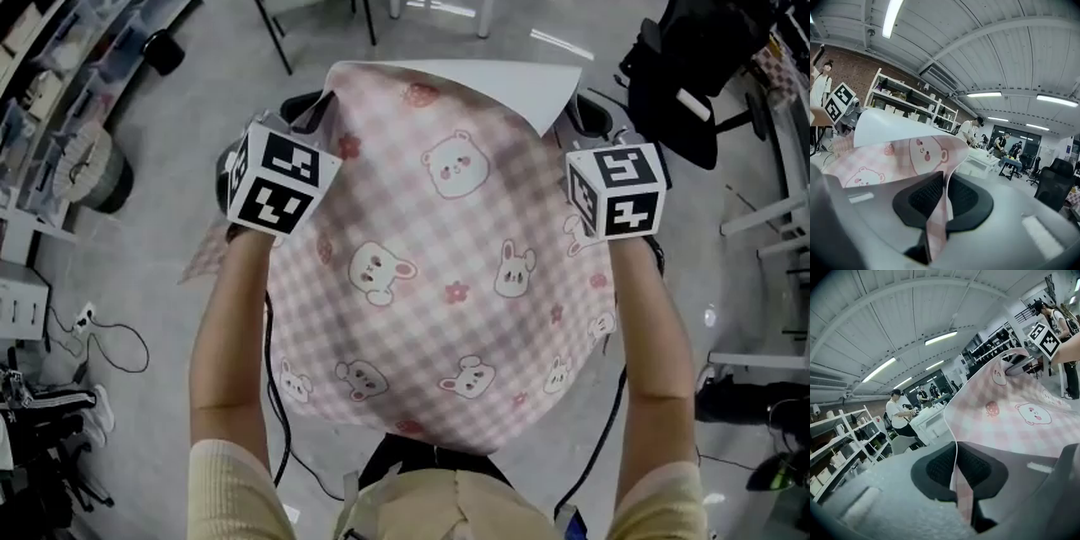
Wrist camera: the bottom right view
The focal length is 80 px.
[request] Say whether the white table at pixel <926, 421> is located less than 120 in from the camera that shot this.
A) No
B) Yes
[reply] B)
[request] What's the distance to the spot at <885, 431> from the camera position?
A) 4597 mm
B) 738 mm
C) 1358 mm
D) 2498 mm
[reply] D)
